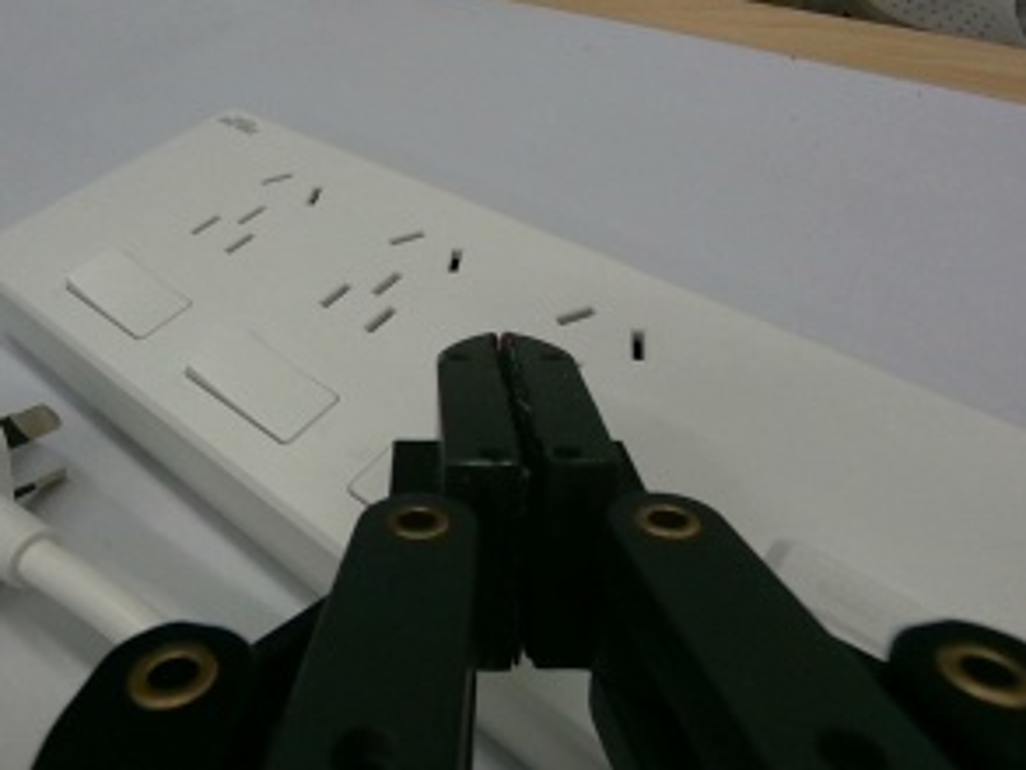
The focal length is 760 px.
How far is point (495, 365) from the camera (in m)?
0.098
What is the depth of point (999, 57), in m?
0.301
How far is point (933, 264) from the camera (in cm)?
18.9
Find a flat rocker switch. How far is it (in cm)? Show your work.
Pixel: (260, 383)
Edge pixels: (239, 411), (278, 357)
Span in pixels = √((278 − 239)² + (411 − 357)²) = 67 px
Actual span ≈ 1.3 cm
Depth = focal length × actual span ÷ span in pixels = 760 × 1.3 ÷ 67 = 14.7 cm
